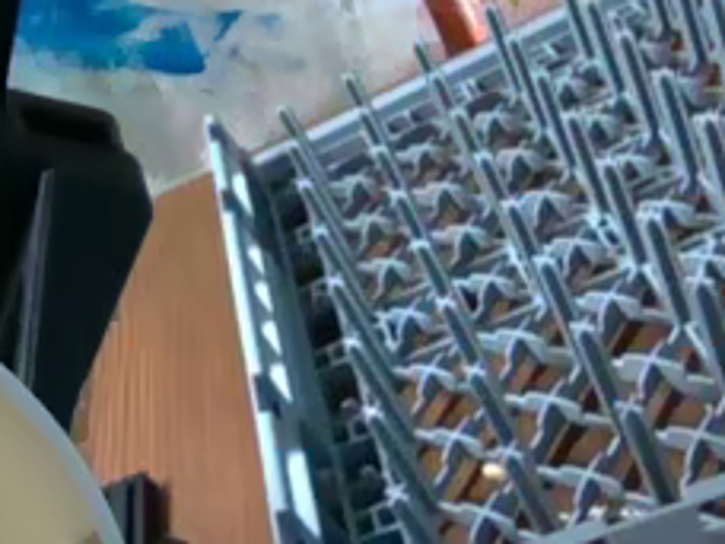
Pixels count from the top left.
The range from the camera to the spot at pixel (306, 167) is 0.815m.
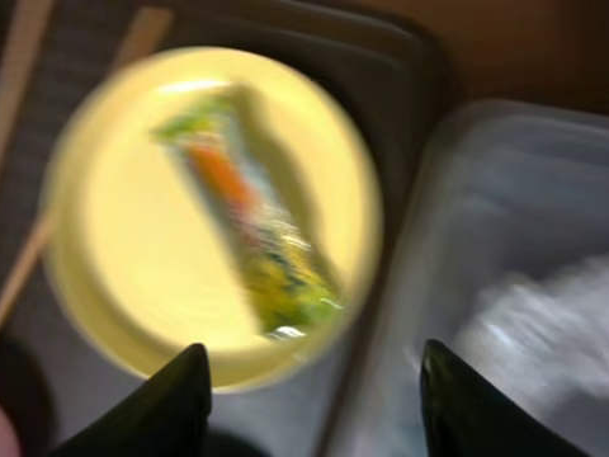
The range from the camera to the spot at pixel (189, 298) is 0.241m.
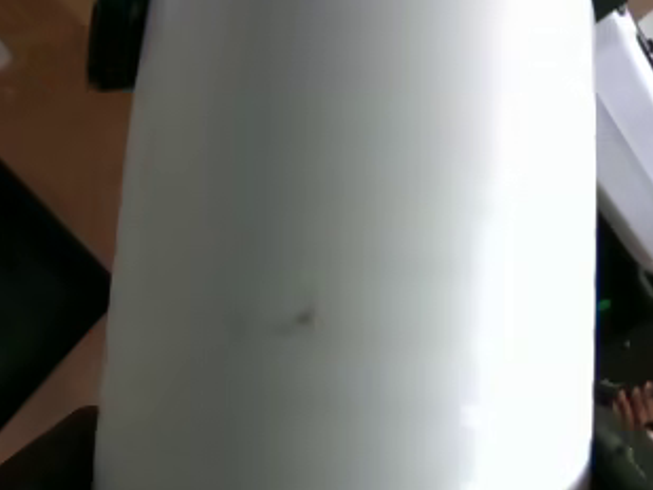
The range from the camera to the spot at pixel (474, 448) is 0.070m.
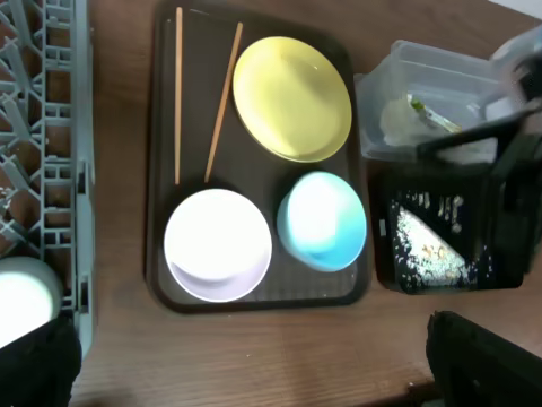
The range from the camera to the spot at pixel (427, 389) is 0.534m.
